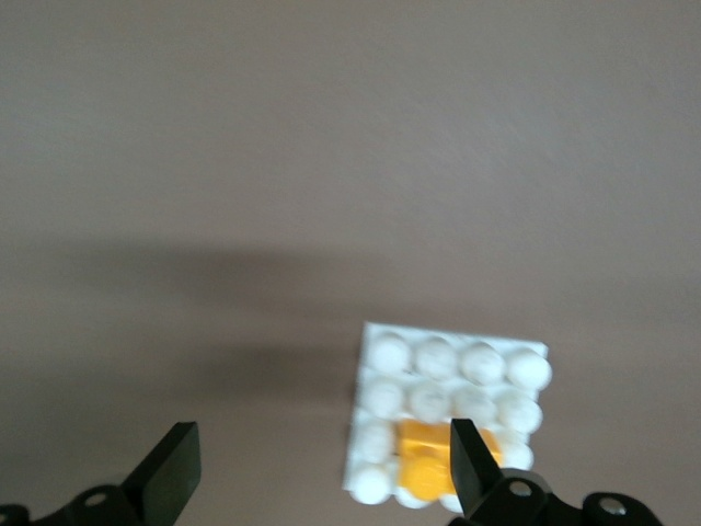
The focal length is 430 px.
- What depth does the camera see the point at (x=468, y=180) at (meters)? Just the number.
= 0.283
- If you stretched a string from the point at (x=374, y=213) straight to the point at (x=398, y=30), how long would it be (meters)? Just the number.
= 0.116
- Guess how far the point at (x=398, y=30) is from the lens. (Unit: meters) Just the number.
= 0.267
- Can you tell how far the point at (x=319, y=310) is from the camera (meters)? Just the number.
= 0.293
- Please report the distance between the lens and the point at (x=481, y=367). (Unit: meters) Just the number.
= 0.286
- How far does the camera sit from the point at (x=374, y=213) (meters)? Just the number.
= 0.284
